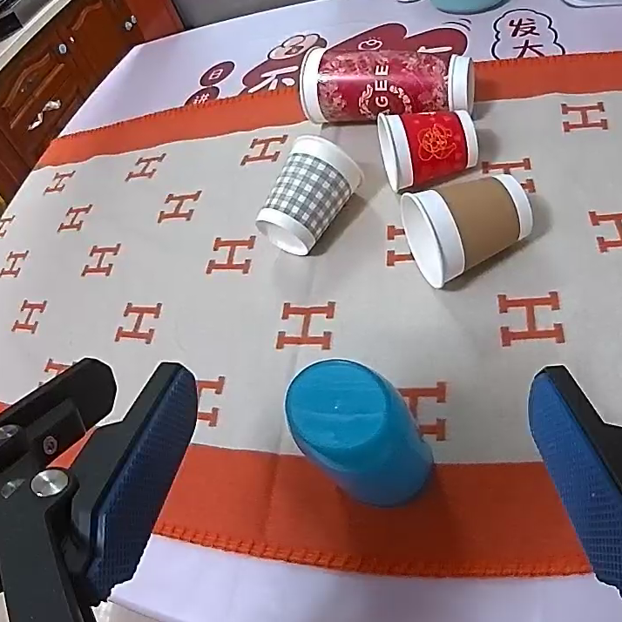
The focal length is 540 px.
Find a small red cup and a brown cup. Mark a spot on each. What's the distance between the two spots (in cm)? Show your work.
Small red cup: pixel (423, 146), depth ~ 44.6 cm
Brown cup: pixel (462, 225), depth ~ 37.2 cm
Gap across the image ~ 7.0 cm
Depth gap = 44.6 - 37.2 = 7.4 cm
Total distance = sqrt(gap across the image**2 + depth gap**2) = sqrt(7.0**2 + 7.4**2) = 10.2 cm
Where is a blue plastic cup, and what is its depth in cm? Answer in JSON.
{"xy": [350, 422], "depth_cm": 25.4}
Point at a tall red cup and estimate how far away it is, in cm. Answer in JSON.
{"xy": [346, 87], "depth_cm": 52.1}
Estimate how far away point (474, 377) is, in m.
0.355
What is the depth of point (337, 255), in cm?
46.0
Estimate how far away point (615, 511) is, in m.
0.078
